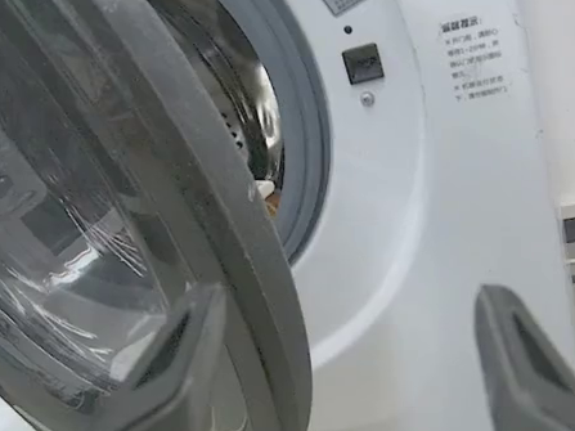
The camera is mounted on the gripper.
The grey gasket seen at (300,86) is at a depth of 41.7 centimeters.
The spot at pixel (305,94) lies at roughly 41.9 centimeters from the camera.
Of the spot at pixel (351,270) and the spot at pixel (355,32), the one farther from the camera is the spot at pixel (351,270).
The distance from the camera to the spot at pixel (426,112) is 38.1 centimeters.
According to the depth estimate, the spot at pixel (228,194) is 20.5 centimeters from the camera.
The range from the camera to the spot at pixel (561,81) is 86.7 centimeters.
